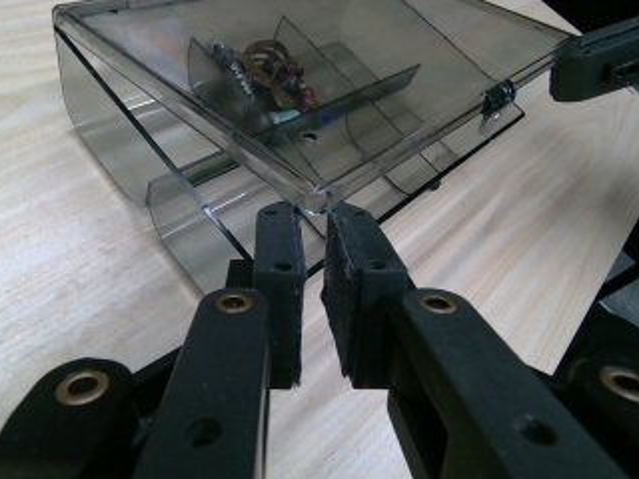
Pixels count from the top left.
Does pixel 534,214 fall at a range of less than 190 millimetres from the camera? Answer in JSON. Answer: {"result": false}
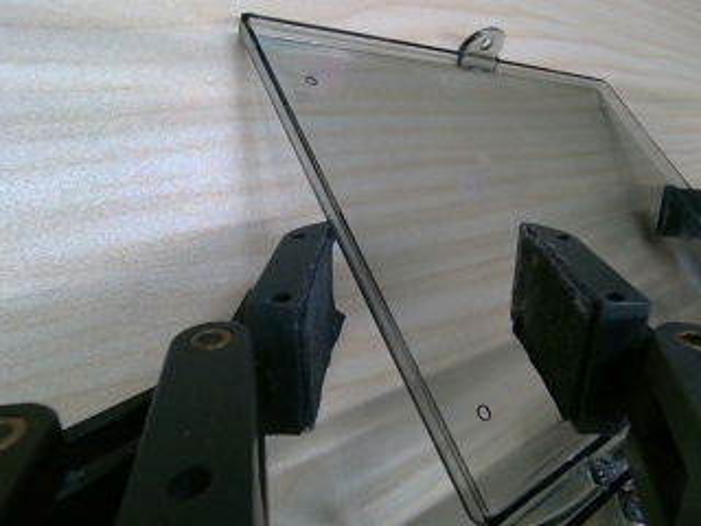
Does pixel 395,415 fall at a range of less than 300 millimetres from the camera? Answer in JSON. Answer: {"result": true}
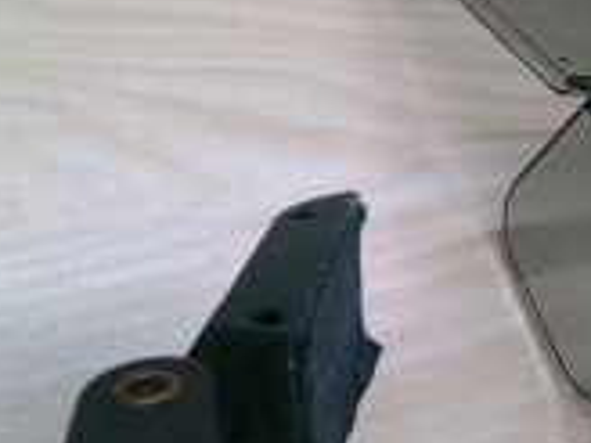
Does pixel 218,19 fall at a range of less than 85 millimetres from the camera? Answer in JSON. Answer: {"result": false}
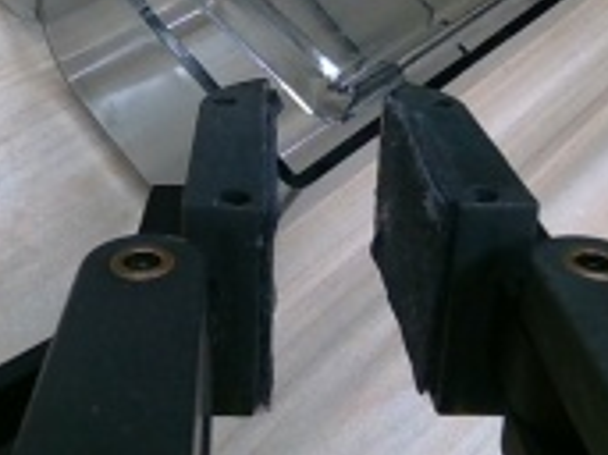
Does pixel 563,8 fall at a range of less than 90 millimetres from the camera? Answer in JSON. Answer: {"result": false}
